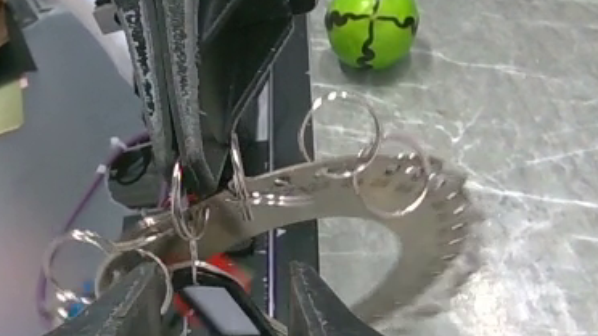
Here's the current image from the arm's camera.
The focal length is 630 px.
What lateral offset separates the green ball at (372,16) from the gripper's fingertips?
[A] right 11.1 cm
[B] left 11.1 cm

[A]

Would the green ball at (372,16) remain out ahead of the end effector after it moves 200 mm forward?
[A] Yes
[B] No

[A]

